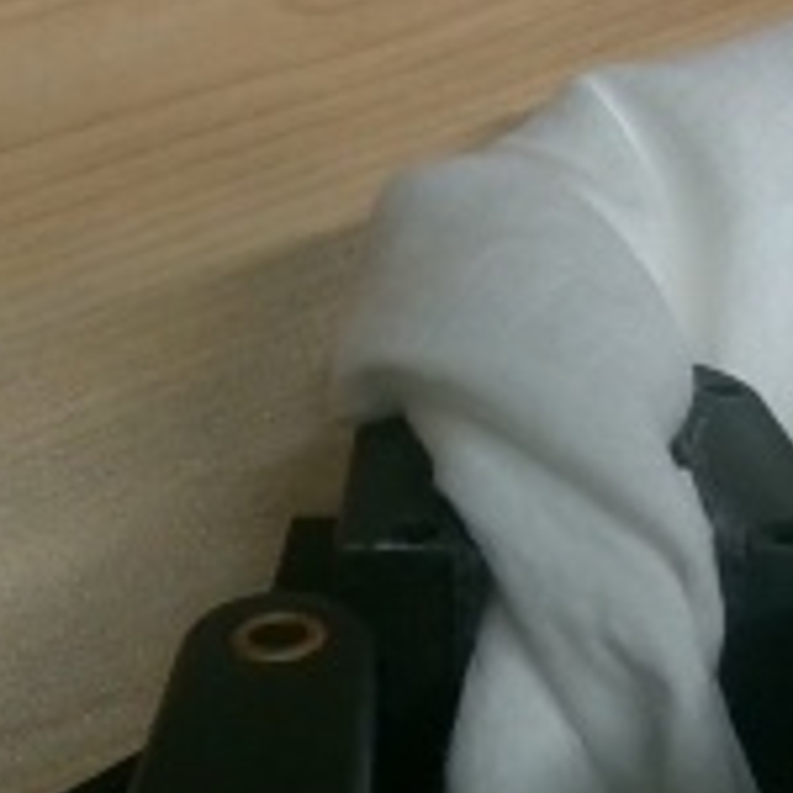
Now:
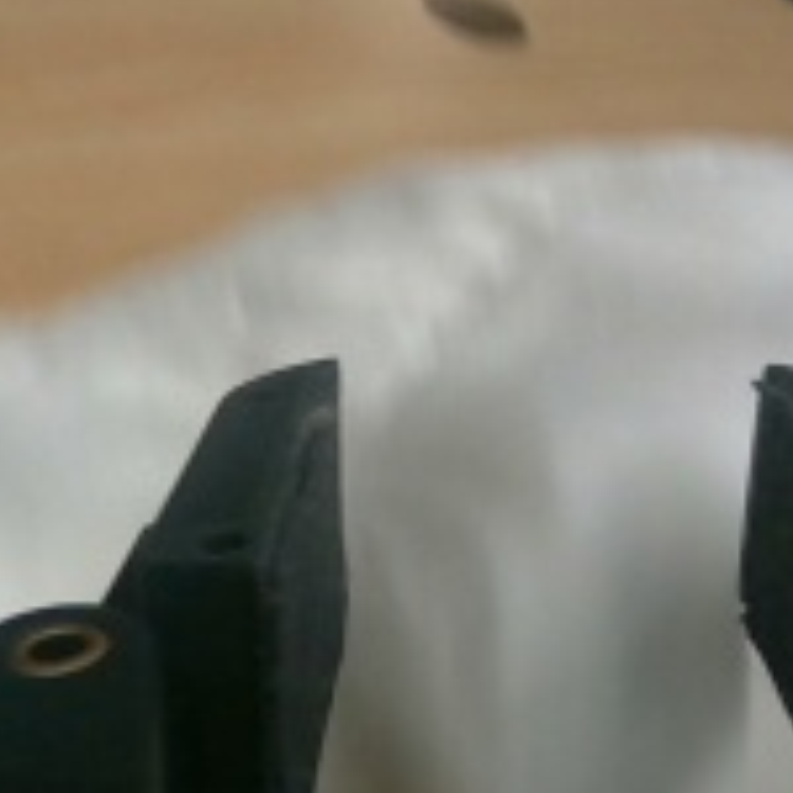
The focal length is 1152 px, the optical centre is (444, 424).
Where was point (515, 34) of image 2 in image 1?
out of view
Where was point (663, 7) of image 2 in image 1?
out of view
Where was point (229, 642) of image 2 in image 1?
on the gripper
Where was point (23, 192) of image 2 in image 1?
out of view
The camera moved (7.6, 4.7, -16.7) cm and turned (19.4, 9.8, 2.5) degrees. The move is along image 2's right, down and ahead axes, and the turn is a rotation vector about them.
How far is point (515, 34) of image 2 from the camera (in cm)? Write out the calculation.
In image 1: out of view, so can't triangulate
Estimated depth ≈ 50.5 cm
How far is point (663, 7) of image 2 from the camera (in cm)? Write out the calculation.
In image 1: out of view, so can't triangulate
Estimated depth ≈ 58.3 cm
